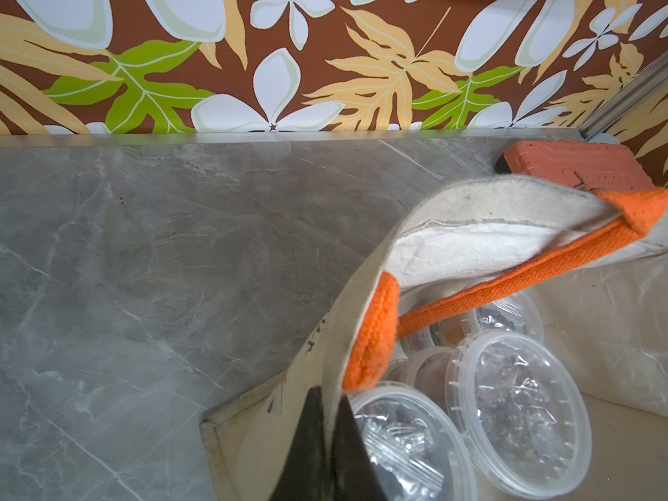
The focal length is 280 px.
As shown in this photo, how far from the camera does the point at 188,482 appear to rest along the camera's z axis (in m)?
0.240

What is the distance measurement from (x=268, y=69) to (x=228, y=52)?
0.173 ft

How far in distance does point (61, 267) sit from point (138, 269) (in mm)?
72

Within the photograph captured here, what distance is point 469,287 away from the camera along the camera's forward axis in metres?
0.202

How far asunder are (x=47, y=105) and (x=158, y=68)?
0.475ft

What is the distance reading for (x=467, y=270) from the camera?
0.180 m

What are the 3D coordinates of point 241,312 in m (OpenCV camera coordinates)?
(-0.102, 0.064, 0.307)

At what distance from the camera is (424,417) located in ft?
0.412

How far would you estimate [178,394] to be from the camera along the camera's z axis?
0.863 ft

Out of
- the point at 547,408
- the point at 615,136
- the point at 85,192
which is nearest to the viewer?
the point at 547,408

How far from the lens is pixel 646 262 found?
188 millimetres

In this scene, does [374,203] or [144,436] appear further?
[374,203]

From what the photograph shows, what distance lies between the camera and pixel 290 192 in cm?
38.7

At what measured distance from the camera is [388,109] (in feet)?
1.571

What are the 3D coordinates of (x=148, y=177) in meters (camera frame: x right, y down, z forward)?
(-0.234, -0.086, 0.344)

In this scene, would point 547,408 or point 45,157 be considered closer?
point 547,408

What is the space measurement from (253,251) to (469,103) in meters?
0.463

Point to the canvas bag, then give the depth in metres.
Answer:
(359, 278), 0.100 metres
